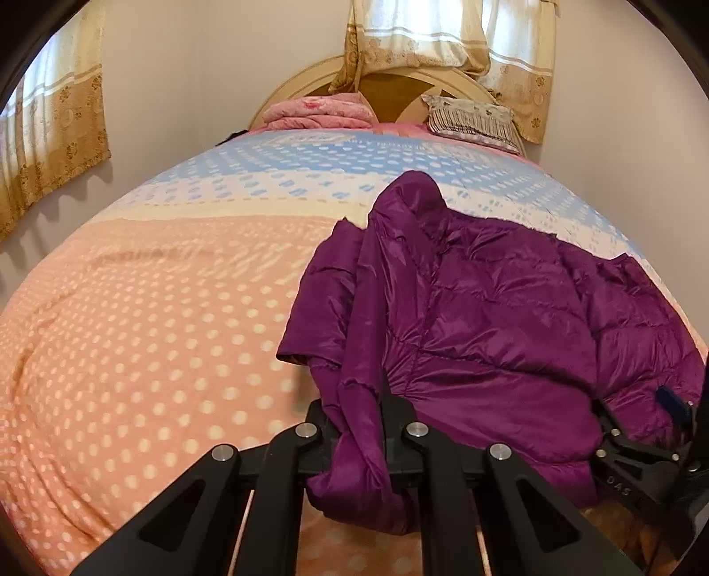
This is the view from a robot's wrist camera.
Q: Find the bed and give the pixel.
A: [147, 311]
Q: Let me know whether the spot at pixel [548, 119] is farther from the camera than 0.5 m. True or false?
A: True.
